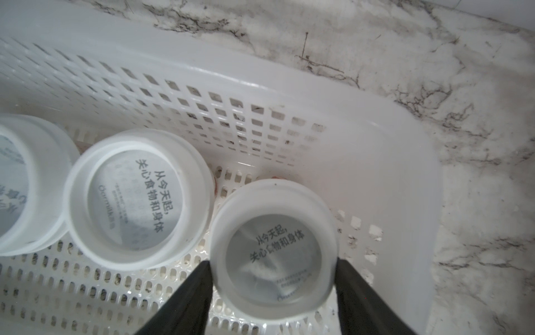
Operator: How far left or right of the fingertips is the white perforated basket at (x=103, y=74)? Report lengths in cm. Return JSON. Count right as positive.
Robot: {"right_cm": -8.9}
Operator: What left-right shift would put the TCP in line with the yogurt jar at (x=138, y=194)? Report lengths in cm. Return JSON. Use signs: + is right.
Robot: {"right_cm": -6.9}
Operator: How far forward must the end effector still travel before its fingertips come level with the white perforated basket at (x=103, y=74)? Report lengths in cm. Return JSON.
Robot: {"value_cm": 4.6}
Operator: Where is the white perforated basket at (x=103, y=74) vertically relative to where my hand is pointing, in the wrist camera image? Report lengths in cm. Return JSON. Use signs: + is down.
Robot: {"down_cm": -8.4}
